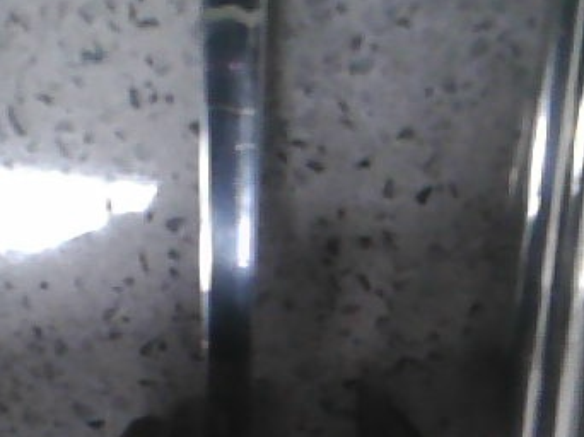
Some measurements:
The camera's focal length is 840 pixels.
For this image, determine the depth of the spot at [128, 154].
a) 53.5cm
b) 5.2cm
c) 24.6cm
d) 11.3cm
d
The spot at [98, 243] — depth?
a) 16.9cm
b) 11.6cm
b
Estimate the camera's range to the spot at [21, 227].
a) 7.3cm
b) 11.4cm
b
